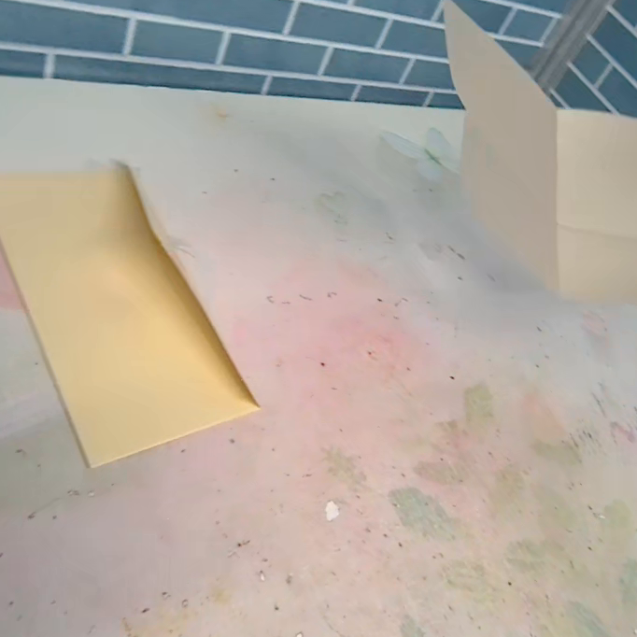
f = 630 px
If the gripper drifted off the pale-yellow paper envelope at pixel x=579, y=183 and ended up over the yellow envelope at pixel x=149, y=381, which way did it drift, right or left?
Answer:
left
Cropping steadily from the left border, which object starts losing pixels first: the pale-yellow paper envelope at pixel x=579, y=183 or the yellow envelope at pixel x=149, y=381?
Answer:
the yellow envelope
